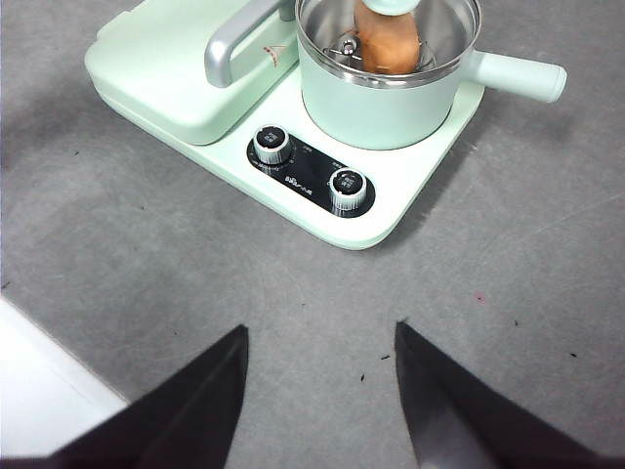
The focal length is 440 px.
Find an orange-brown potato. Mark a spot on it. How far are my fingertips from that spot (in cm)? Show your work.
Where the fingertips would meet: at (323, 338), depth ≈ 12.3 cm
Orange-brown potato: at (391, 44), depth ≈ 37.3 cm
Ahead = object depth - fingertip depth = 37.3 - 12.3 = 25.0 cm
Right of the fingertips ≈ 5.9 cm
Down from the fingertips ≈ -18.9 cm
Total distance = √(ahead² + right² + down²) = √(25.0² + 5.9² + (-18.9)²) = 31.9 cm
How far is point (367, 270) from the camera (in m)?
0.427
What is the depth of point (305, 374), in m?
0.382
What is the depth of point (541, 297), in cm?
41.2
